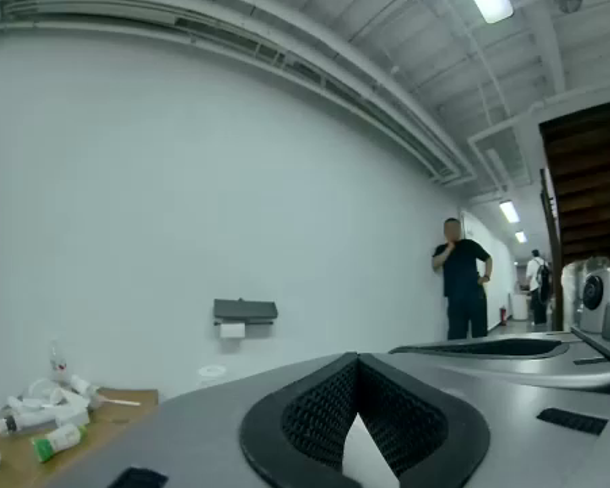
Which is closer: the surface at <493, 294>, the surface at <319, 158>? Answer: the surface at <319, 158>
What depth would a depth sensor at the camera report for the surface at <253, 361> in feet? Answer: 3.1 feet
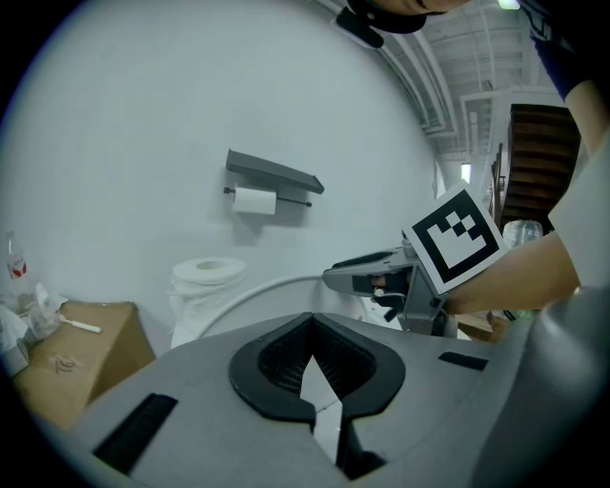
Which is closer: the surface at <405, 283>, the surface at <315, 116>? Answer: the surface at <405, 283>
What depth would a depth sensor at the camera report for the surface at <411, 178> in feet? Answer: 3.5 feet
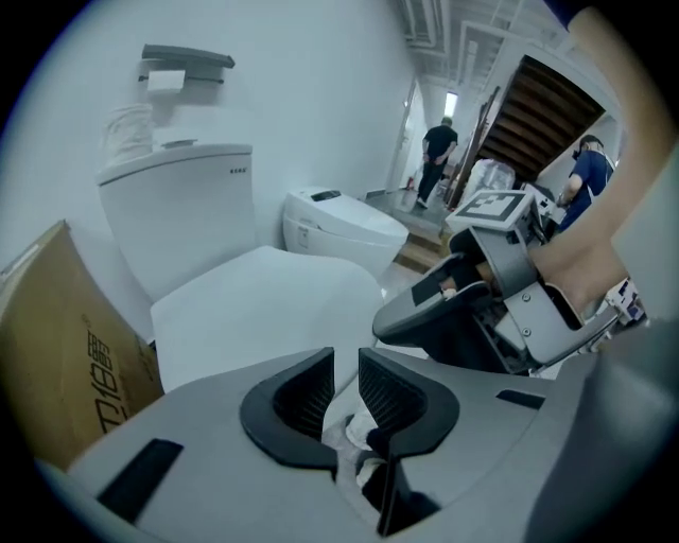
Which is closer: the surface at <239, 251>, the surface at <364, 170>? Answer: the surface at <239, 251>
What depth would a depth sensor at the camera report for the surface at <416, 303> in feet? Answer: 0.4 feet
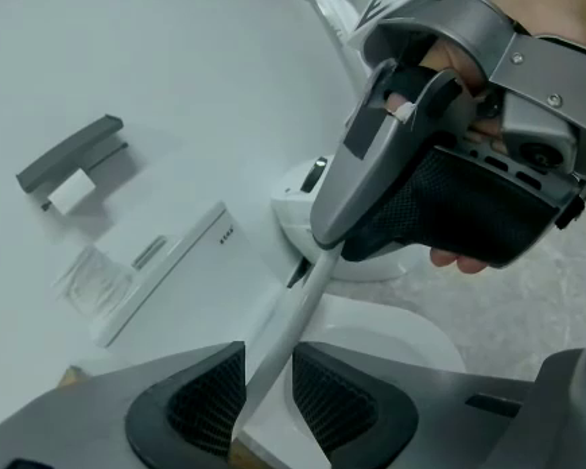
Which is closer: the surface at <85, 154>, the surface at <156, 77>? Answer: the surface at <85, 154>
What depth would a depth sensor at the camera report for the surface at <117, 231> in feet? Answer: 1.4 feet
